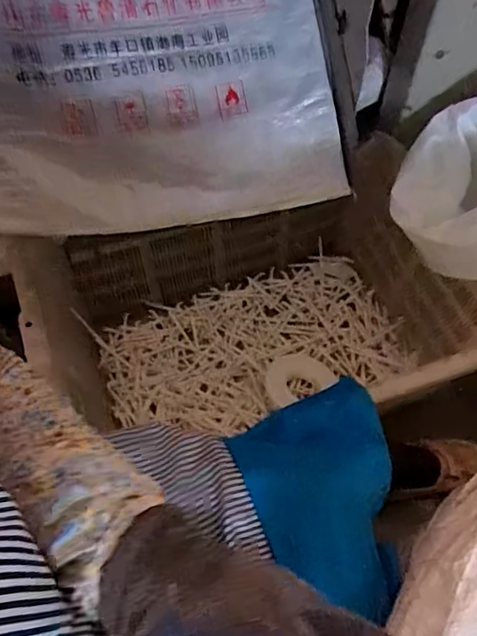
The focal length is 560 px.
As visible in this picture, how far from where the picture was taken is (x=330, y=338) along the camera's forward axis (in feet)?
3.313

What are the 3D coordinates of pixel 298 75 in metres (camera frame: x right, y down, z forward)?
(0.089, -0.361, 0.843)

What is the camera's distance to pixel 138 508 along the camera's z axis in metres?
0.285

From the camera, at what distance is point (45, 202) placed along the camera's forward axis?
2.635 feet

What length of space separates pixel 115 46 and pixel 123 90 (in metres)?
0.060

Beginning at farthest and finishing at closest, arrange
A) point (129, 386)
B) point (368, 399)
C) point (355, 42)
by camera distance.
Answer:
point (129, 386) → point (355, 42) → point (368, 399)

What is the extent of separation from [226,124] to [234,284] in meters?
0.297

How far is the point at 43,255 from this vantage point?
2.736 feet

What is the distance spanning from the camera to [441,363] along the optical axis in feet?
2.309

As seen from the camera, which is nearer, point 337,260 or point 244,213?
point 244,213

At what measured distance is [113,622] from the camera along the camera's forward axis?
0.883ft

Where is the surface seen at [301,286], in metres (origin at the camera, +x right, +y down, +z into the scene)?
(0.117, -0.059, 1.046)

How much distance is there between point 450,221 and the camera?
0.732 meters

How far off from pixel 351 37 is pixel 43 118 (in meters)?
0.461

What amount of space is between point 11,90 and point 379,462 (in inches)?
28.37

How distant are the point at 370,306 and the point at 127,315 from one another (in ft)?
1.454

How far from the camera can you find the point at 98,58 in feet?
2.685

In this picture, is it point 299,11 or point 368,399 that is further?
point 299,11

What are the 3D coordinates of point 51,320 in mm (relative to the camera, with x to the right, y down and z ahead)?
(-317, 5, 950)

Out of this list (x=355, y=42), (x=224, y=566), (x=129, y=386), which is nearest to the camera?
(x=224, y=566)

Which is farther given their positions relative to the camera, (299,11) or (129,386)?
(129,386)

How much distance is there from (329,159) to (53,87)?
42.3 cm

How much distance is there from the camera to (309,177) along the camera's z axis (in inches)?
33.90
